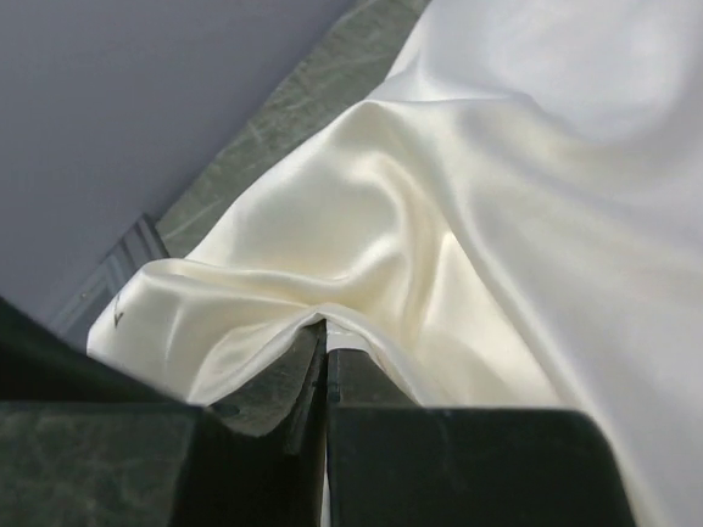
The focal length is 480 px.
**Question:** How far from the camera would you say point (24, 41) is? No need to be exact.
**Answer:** 43 cm

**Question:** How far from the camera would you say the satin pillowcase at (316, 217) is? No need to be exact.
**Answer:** 23 cm

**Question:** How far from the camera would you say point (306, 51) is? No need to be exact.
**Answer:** 58 cm

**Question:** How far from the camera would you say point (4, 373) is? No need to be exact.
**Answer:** 13 cm

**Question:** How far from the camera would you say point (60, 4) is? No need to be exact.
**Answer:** 42 cm

